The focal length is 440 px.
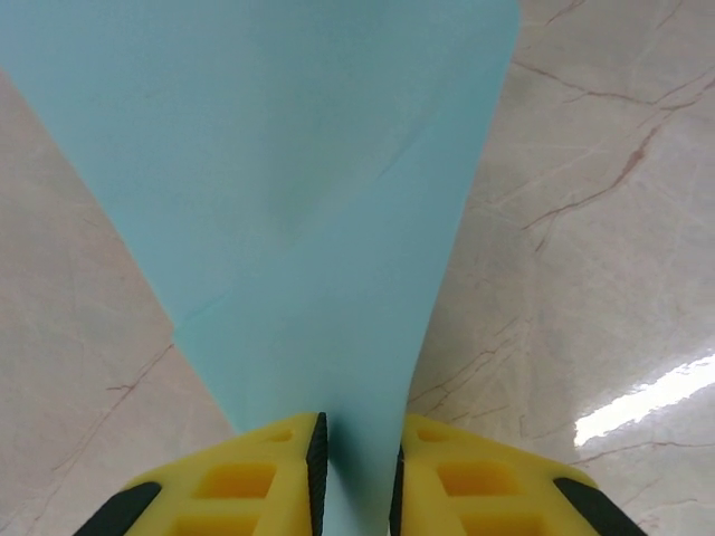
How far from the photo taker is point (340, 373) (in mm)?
100

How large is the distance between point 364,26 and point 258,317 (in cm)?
6.7

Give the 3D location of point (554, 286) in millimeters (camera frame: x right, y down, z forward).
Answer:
(41, 3, 88)

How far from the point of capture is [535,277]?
0.089m

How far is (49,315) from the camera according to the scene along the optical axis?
4.55 inches

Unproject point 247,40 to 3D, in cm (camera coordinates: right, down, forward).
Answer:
(-2.2, -5.0, 9.4)

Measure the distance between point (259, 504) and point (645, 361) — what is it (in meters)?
0.077

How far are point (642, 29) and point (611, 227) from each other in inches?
1.43

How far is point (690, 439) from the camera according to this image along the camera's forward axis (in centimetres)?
8.6

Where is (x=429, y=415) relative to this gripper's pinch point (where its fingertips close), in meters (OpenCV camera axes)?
(0.017, -0.003, 0.004)

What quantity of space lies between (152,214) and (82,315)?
3.5cm

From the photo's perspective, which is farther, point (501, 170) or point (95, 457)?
point (95, 457)

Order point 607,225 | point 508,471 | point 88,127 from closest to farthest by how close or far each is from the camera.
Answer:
point 508,471 → point 607,225 → point 88,127

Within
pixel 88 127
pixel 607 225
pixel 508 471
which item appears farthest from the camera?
pixel 88 127

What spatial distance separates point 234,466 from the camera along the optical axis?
0.223 ft

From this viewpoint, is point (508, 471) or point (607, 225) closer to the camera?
point (508, 471)

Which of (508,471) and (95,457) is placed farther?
(95,457)

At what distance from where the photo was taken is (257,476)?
0.069 m

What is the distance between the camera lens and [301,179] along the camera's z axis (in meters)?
0.096

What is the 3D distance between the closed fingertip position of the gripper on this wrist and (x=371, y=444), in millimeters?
4

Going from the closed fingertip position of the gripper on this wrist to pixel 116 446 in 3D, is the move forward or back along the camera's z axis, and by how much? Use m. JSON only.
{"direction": "forward", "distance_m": 0.023}

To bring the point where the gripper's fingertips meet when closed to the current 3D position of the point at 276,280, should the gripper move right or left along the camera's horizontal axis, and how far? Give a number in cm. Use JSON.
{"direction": "left", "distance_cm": 1.8}

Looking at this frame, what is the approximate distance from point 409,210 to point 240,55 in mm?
50

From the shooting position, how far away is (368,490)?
3.57 inches

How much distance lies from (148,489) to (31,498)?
3.80 inches

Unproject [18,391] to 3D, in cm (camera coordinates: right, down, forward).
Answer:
(-9.3, 3.4, 12.1)

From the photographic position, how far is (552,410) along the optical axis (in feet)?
0.299
